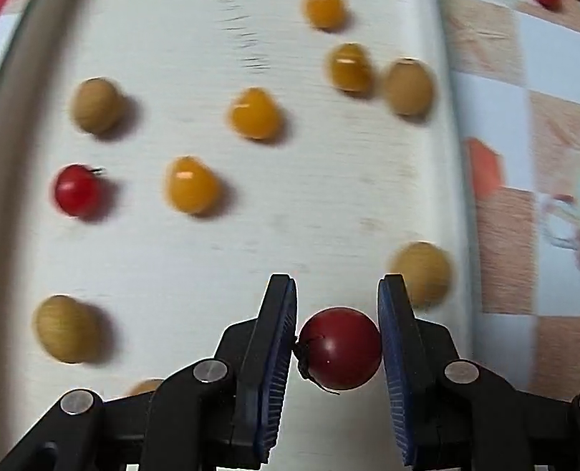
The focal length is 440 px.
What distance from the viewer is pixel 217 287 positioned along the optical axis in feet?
0.591

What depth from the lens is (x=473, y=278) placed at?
0.159 meters

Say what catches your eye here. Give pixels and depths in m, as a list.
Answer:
- white tray (434, 29): 0.190 m
- dark red tomato (341, 356): 0.110 m

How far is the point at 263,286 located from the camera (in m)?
0.182

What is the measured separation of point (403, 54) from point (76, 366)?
0.220 meters

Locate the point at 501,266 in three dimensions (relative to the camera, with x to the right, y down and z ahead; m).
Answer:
(0.100, 0.017, 0.194)

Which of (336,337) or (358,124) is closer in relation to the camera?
(336,337)

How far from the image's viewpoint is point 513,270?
0.634 ft

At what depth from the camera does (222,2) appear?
0.697 feet

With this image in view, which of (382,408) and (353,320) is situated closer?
(353,320)

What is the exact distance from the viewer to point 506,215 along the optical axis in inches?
7.84

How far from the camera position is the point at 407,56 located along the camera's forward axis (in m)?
0.213

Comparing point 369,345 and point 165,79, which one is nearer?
point 369,345

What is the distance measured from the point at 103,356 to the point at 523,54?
0.276 metres

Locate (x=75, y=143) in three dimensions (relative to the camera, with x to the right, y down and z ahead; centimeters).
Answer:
(-10.3, -4.0, 19.0)

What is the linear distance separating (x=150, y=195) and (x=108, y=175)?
0.076 feet

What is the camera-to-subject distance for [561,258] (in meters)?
0.196

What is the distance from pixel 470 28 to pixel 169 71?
17.4 cm
